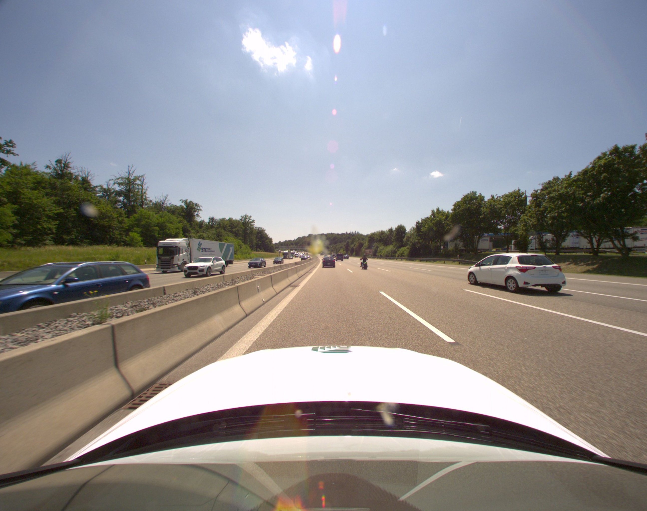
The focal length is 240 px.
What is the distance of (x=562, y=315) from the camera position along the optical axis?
5686 millimetres

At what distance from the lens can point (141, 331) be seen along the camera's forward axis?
3.02m

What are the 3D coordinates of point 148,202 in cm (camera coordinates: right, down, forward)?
(-5916, -1664, 7966)

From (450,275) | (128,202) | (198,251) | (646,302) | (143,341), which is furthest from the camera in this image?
(128,202)

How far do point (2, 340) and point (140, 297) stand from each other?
2.61m

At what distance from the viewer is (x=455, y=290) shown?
982 centimetres

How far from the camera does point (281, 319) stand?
580 cm

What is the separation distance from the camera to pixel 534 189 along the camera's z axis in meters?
29.8

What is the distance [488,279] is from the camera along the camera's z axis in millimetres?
10488

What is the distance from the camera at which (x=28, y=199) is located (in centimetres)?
3423

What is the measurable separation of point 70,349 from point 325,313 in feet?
15.9

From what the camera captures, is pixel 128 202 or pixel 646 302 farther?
pixel 128 202

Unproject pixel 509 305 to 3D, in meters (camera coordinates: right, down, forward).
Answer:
(5.18, 1.43, 6.90)

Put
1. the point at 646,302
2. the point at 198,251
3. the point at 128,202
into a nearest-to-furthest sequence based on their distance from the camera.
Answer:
the point at 646,302, the point at 198,251, the point at 128,202

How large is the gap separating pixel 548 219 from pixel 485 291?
986 inches

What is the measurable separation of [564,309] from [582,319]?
100 centimetres

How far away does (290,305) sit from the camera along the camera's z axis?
295 inches

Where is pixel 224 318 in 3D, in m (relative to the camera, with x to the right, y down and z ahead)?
(-2.18, 1.32, 5.08)

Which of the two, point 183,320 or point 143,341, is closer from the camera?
point 143,341

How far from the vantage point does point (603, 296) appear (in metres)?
7.89

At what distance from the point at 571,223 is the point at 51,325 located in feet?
120

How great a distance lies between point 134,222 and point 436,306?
63.3 m
